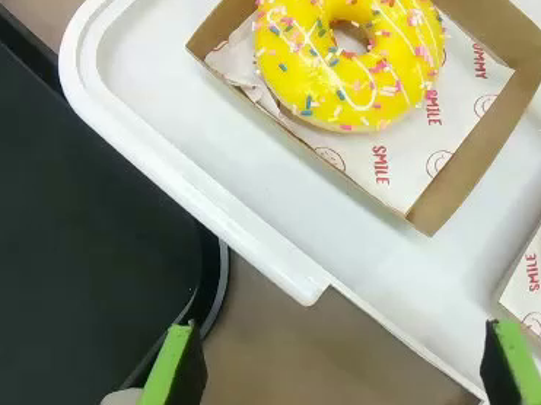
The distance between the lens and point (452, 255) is 25.8 centimeters.
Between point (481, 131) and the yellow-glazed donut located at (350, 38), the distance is 8.3 centimeters.
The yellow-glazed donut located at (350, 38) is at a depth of 25.4 centimeters.
